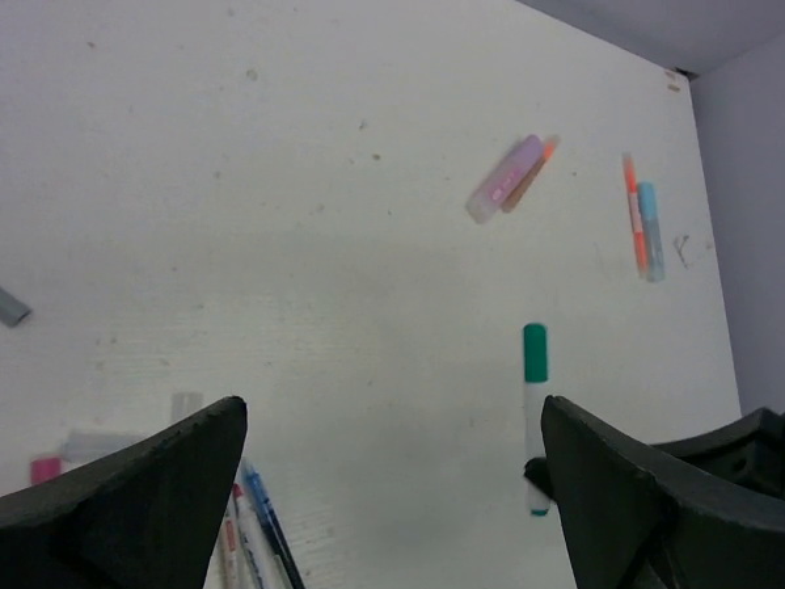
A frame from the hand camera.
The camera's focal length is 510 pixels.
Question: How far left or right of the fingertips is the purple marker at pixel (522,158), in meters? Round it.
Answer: Roughly 0.10 meters right.

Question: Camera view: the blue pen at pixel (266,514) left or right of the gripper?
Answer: Left, no doubt.

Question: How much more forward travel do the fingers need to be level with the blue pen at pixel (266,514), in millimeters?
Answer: That'd be 42 millimeters.

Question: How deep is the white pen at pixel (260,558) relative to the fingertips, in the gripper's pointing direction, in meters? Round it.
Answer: 0.02 meters or so.

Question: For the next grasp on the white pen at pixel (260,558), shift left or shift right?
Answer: I'm going with left.

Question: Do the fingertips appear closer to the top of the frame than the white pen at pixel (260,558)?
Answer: Yes.

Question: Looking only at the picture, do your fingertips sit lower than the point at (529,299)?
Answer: Yes.

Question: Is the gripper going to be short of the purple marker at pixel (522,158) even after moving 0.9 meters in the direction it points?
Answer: no

